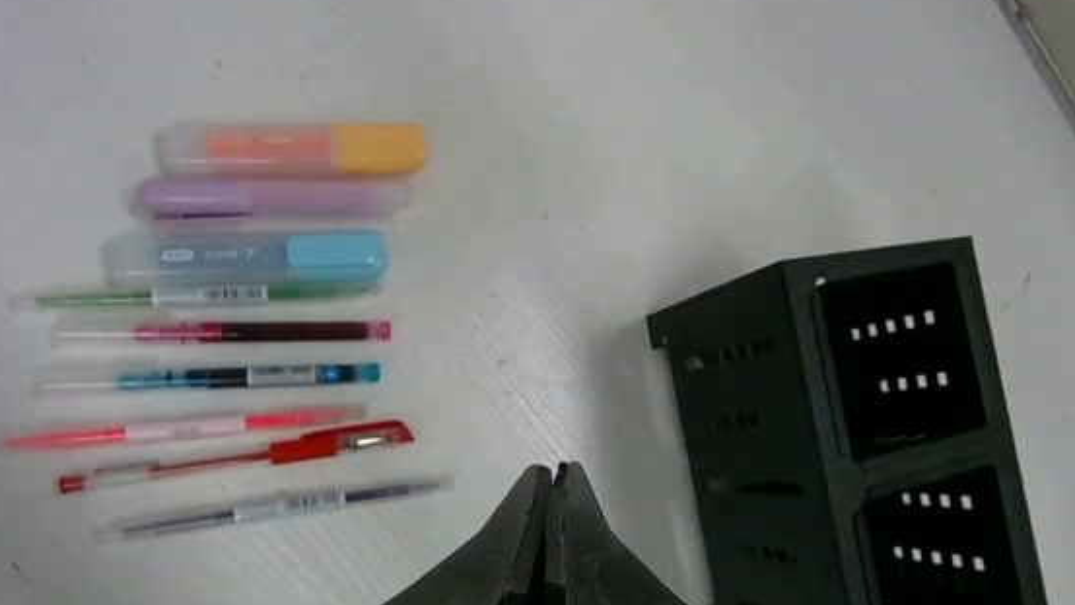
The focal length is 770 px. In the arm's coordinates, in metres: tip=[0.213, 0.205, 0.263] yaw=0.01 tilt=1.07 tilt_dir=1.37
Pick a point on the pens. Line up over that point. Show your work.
Pens: at (230, 427)
Spot straight below the gripper: (403, 496)
Gap right in the image ~ -0.078 m
Gap up in the image ~ 0.031 m
Image right, in the arm's axes = (cos(yaw), sin(yaw)) = (cos(0.01), sin(0.01)) = (1.000, 0.010)
Image up, in the arm's axes = (-sin(yaw), cos(yaw)) = (-0.010, 1.000)
Move = gap right * image right + gap up * image up = -0.078 * (1.000, 0.010) + 0.031 * (-0.010, 1.000) = (-0.078, 0.030) m
Goal = tip + move = (0.213, 0.205) + (-0.078, 0.030) = (0.135, 0.235) m
Distance to move = sqrt((-0.078)**2 + 0.030**2) = 0.084 m
Lined up before the move (within 0.02 m)? 0.084 >= 0.02, so no
